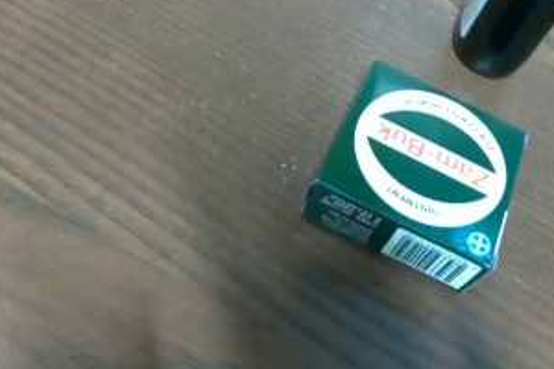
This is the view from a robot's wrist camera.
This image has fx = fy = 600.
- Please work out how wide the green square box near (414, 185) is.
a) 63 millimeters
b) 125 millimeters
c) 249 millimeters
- a
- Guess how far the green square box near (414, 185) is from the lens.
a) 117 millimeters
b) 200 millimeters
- b
